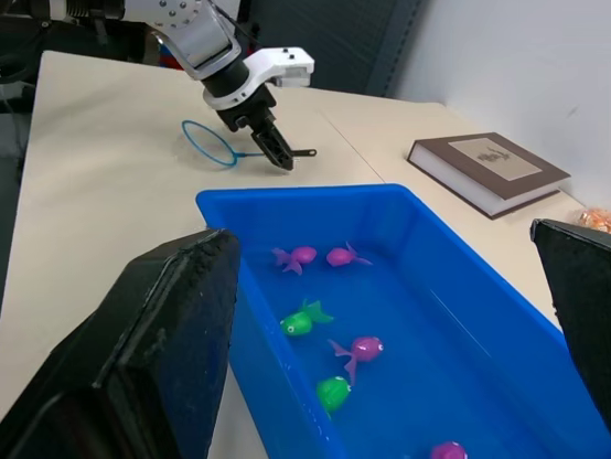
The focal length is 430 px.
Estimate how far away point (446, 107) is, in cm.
92.5
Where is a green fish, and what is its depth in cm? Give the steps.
Position in the image: (334, 390)
Edges: (328, 380), (341, 405)
Span in pixels = √((341 − 328)² + (405 − 380)²) = 28 px
Physical span ≈ 1.6 cm
Depth = focal length × physical span ÷ span in pixels = 430 × 1.6 ÷ 28 = 24.6 cm
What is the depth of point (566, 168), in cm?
77.8
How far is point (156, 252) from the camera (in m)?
0.077
